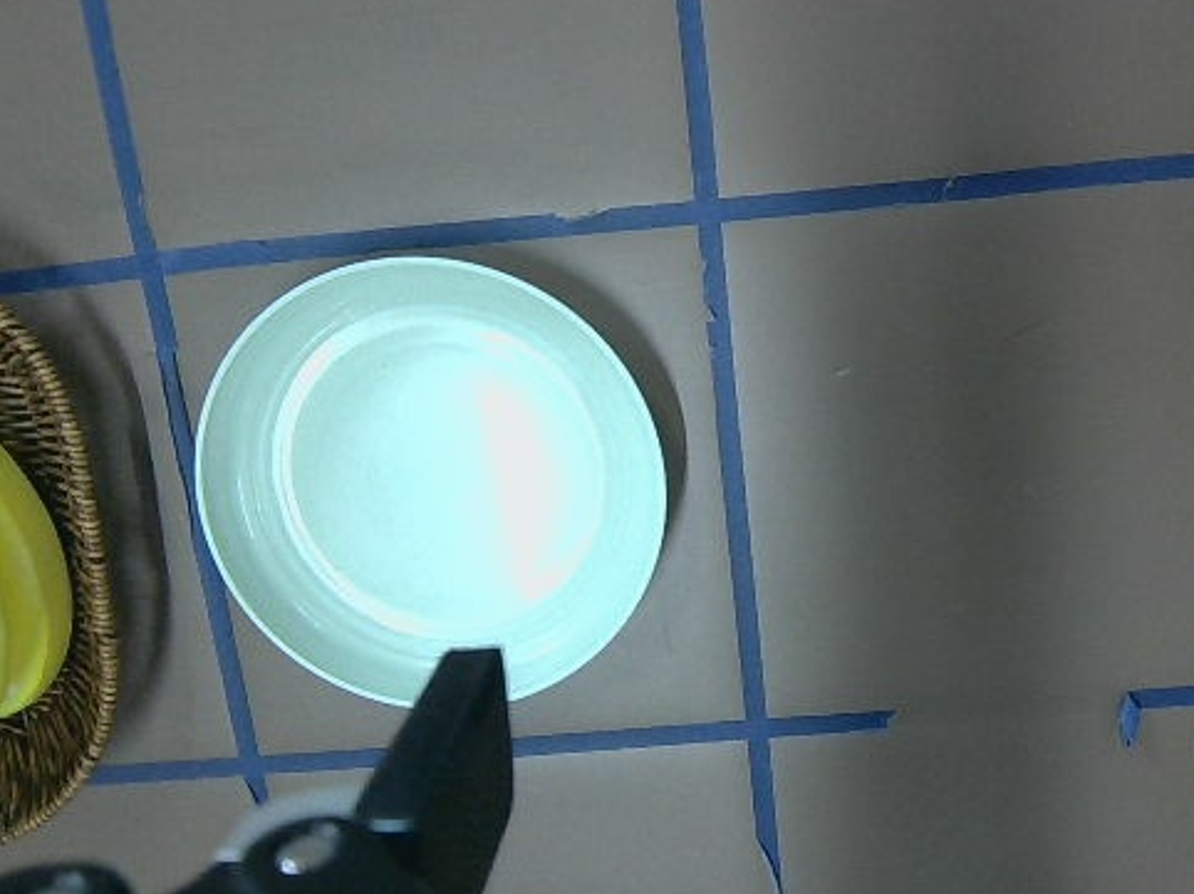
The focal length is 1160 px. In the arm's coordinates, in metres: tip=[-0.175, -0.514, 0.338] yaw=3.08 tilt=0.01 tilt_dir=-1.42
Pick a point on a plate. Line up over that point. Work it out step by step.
Plate: at (429, 456)
Spot straight below the gripper: (817, 329)
Offset right in the picture ~ -0.166 m
Offset up in the picture ~ -0.052 m
Picture right, in the arm's axes = (cos(yaw), sin(yaw)) = (cos(3.08), sin(3.08)) = (-0.998, 0.062)
Picture up, in the arm's axes = (-sin(yaw), cos(yaw)) = (-0.062, -0.998)
Move = offset right * picture right + offset up * picture up = -0.166 * (-0.998, 0.062) + (-0.052) * (-0.062, -0.998) = (0.169, 0.042) m
Target = tip + move = (-0.175, -0.514) + (0.169, 0.042) = (-0.006, -0.472) m
Length of the move = sqrt(0.169**2 + 0.042**2) = 0.174 m
Already lined up (within 0.02 m)? 0.174 >= 0.02, so no
